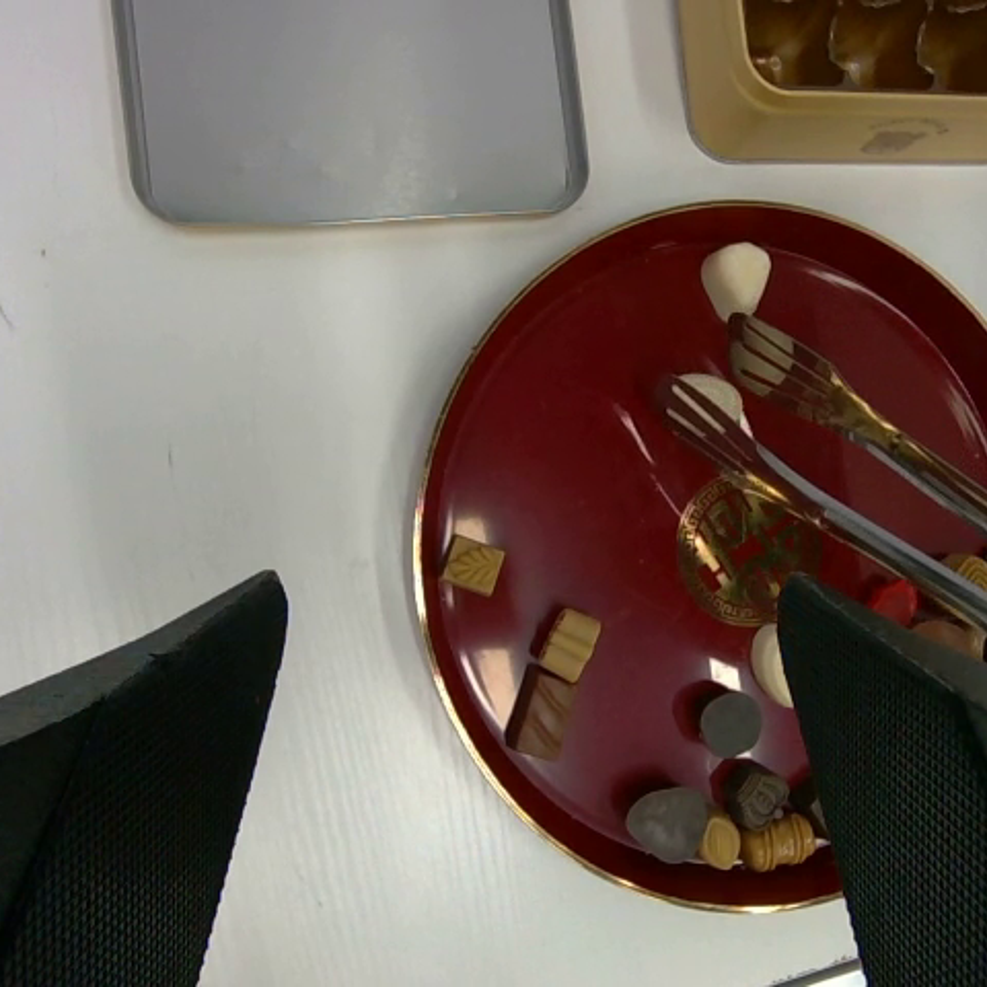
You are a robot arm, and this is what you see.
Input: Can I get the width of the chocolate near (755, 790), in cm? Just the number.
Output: 2.4
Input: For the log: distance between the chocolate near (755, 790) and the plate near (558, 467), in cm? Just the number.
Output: 16.1
